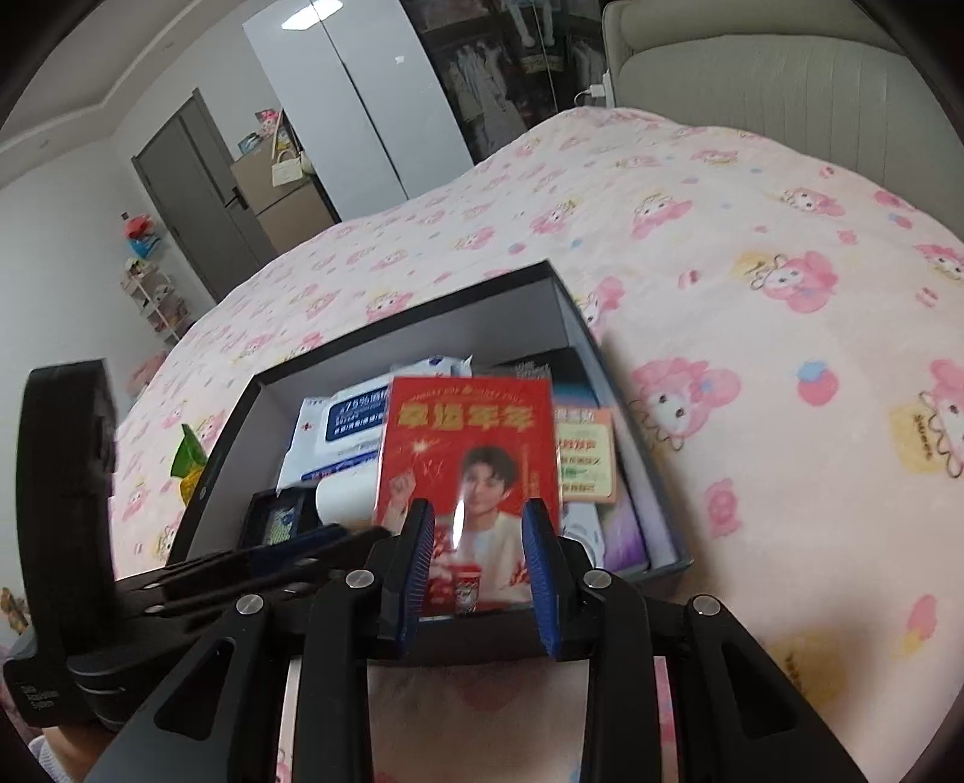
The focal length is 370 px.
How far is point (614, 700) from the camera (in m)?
0.04
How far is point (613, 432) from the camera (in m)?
0.19
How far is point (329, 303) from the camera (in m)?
0.64
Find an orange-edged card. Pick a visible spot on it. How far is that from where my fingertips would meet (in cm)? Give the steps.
Where the fingertips would meet: at (479, 514), depth ≈ 12.9 cm
Orange-edged card: at (470, 447), depth ≈ 18.9 cm
Ahead = object depth - fingertip depth = 18.9 - 12.9 = 6.0 cm
Right of the fingertips ≈ -0.4 cm
Down from the fingertips ≈ -1.9 cm
Straight-line distance = √(ahead² + right² + down²) = √(6.0² + (-0.4)² + (-1.9)²) = 6.3 cm
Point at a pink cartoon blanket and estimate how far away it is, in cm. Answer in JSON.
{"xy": [775, 311], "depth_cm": 19.1}
